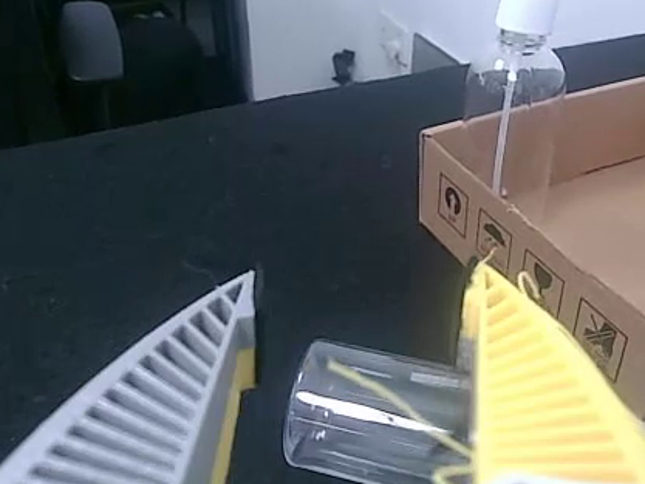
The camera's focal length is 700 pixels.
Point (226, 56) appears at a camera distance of 1751 mm.
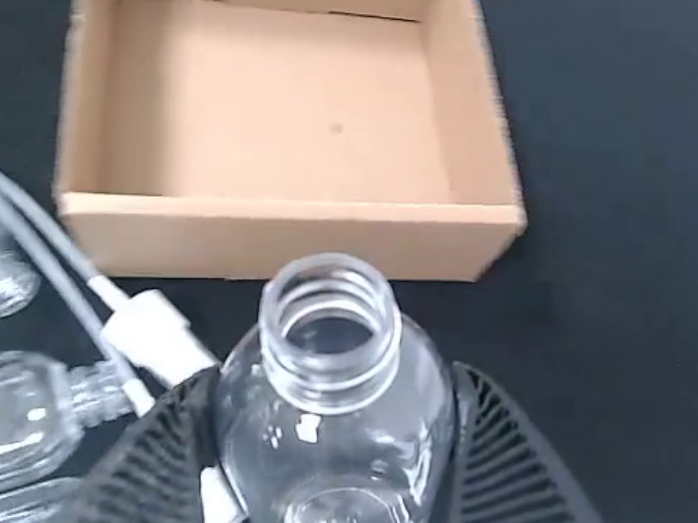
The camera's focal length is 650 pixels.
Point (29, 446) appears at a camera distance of 196 mm.
